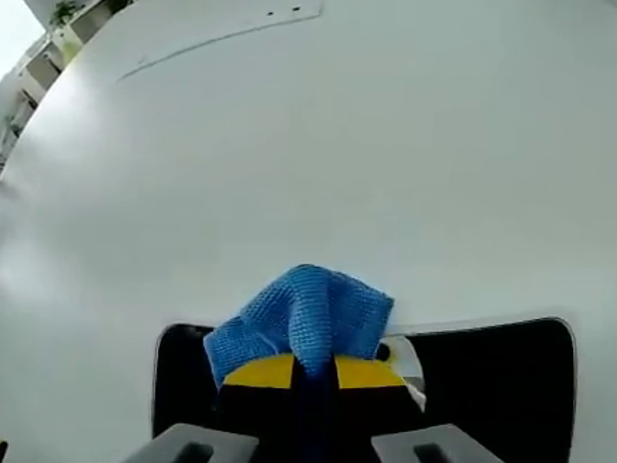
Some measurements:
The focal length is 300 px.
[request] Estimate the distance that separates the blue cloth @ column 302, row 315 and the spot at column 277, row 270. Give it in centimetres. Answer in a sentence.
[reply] Measured in 3D, the distance from the blue cloth @ column 302, row 315 to the spot at column 277, row 270 is 6.1 centimetres.
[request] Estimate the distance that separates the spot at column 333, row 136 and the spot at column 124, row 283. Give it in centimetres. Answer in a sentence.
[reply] Measured in 3D, the distance from the spot at column 333, row 136 to the spot at column 124, row 283 is 18.2 centimetres.
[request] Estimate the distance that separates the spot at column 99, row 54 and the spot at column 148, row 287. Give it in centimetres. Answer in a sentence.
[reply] Measured in 3D, the distance from the spot at column 99, row 54 to the spot at column 148, row 287 is 63.6 centimetres.
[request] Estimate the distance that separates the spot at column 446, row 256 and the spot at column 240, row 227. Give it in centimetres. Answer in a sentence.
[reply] Measured in 3D, the distance from the spot at column 446, row 256 to the spot at column 240, row 227 is 12.1 centimetres.
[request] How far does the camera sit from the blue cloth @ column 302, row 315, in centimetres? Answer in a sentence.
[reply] The blue cloth @ column 302, row 315 lies at roughly 10.4 centimetres from the camera.
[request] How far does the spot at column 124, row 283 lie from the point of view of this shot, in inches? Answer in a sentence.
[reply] The spot at column 124, row 283 is at a depth of 7.2 inches.
